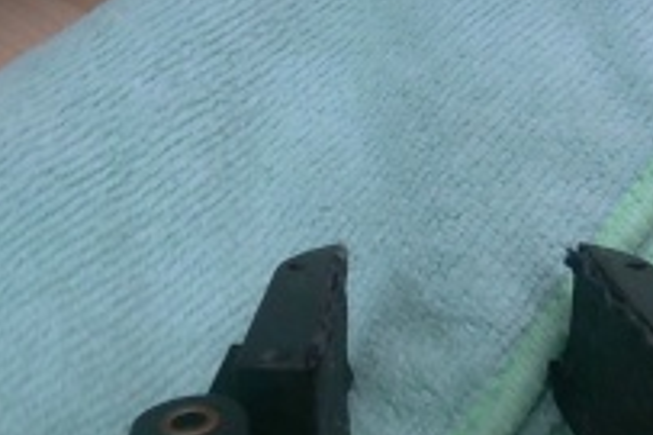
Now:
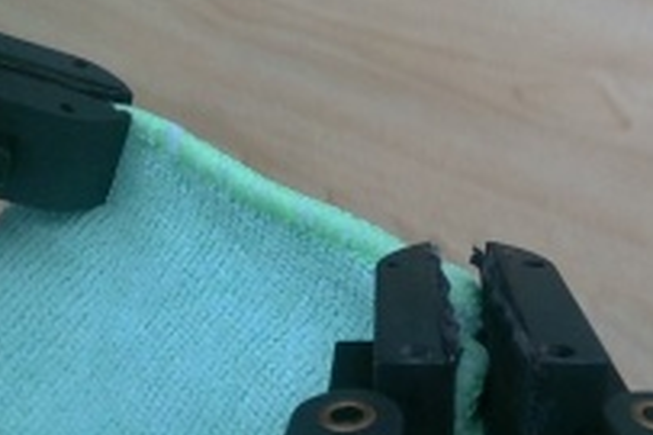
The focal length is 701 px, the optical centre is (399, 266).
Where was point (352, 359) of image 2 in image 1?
on the gripper
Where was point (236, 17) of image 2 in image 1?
out of view
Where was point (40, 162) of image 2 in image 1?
moved
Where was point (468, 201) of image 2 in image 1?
out of view
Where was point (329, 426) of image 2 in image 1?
on the gripper
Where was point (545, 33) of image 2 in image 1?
out of view
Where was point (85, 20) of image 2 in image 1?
out of view
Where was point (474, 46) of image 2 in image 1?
out of view
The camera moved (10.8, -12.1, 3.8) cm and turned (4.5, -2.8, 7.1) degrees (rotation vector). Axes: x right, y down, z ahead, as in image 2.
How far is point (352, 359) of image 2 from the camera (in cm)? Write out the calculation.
In image 1: it moves with the camera, so can't triangulate
Depth by eye ~ 8.6 cm
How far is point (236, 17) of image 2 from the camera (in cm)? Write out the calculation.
In image 1: out of view, so can't triangulate
Depth by eye ~ 22.8 cm
